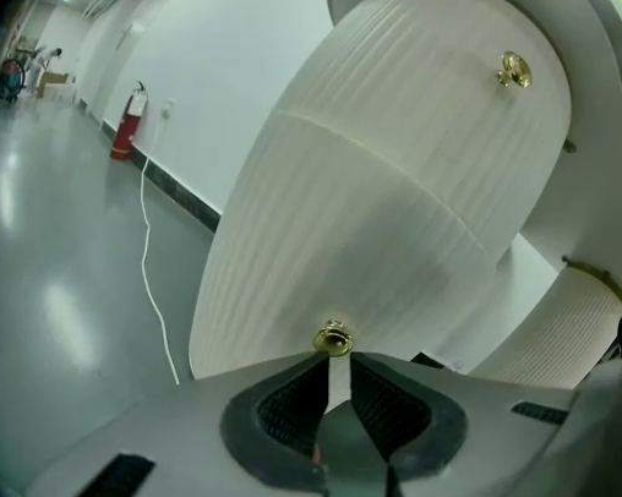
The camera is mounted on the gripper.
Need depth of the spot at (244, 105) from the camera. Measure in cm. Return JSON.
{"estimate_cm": 67.1}
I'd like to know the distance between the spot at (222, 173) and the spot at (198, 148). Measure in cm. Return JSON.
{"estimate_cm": 20.5}
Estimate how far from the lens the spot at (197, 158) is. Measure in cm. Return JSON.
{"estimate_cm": 78.5}
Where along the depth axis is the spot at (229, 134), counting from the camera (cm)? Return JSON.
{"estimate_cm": 71.4}
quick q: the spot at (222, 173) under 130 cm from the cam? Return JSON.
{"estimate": true}
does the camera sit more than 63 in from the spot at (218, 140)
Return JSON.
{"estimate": false}
